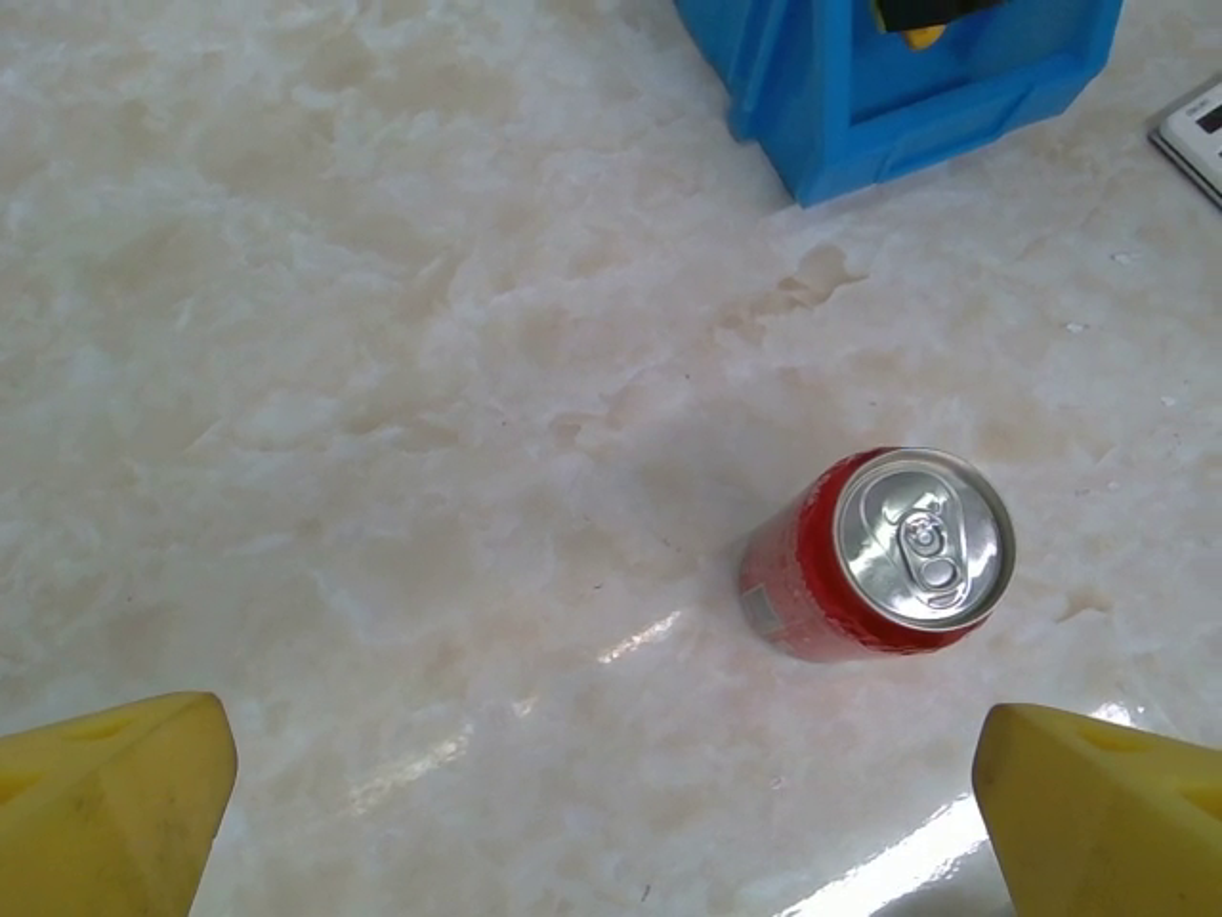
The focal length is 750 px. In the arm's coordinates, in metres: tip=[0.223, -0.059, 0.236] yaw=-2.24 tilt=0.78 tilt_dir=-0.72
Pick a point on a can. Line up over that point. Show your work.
Can: pixel (888, 558)
Going straight down, the gripper lands at: (576, 726)
Error right in the image ≈ 0.088 m
Error up in the image ≈ 0.047 m
Image right, in the arm's axes = (cos(yaw), sin(yaw)) = (cos(-2.24), sin(-2.24)) = (-0.620, -0.784)
Image up, in the arm's axes = (-sin(yaw), cos(yaw)) = (0.784, -0.620)
Move = error right * image right + error up * image up = 0.088 * (-0.620, -0.784) + 0.047 * (0.784, -0.620) = (-0.018, -0.098) m
New position = tip + move = (0.223, -0.059) + (-0.018, -0.098) = (0.205, -0.157) m
Length of the move = sqrt((-0.018)^2 + (-0.098)^2) = 0.100 m
Lined up to begin with (within 0.02 m)? 0.100 >= 0.02, so no
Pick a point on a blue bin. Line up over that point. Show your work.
Blue bin: pixel (1028, 48)
Going straight down, the gripper lands at: (576, 726)
Error right in the image ≈ 0.216 m
Error up in the image ≈ 0.316 m
Image right, in the arm's axes = (cos(yaw), sin(yaw)) = (cos(-2.24), sin(-2.24)) = (-0.620, -0.784)
Image up, in the arm's axes = (-sin(yaw), cos(yaw)) = (0.784, -0.620)
Move = error right * image right + error up * image up = 0.216 * (-0.620, -0.784) + 0.316 * (0.784, -0.620) = (0.114, -0.365) m
New position = tip + move = (0.223, -0.059) + (0.114, -0.365) = (0.337, -0.424) m
Length of the move = sqrt(0.114^2 + (-0.365)^2) = 0.382 m
Lined up to begin with (within 0.02 m)? 0.382 >= 0.02, so no
